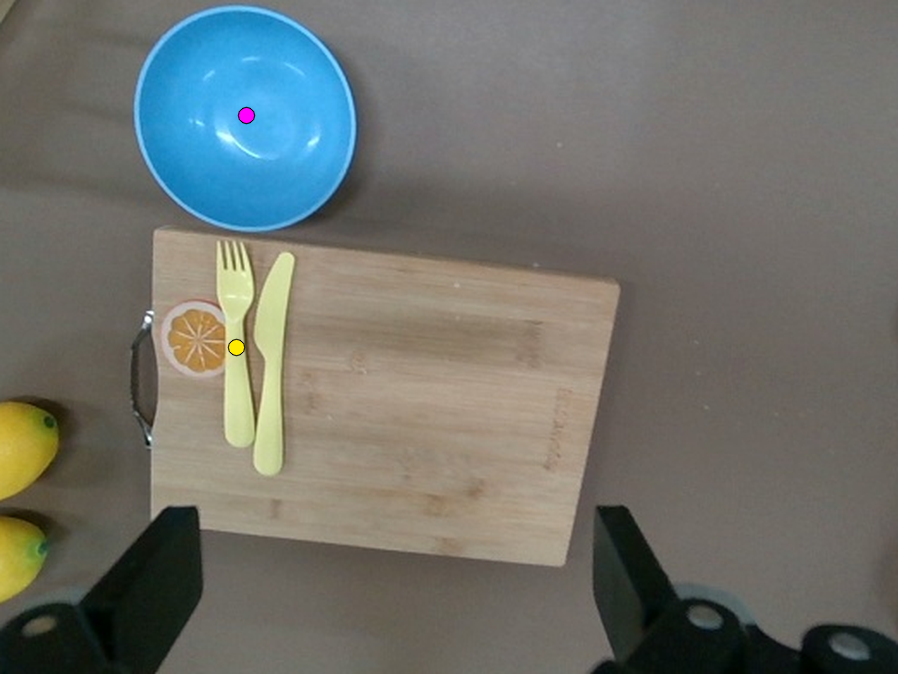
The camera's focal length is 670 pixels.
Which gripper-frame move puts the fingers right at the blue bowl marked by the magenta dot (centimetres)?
left 11.9, up 13.9 and forward 29.0
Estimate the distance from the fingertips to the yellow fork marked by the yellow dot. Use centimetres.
33.9
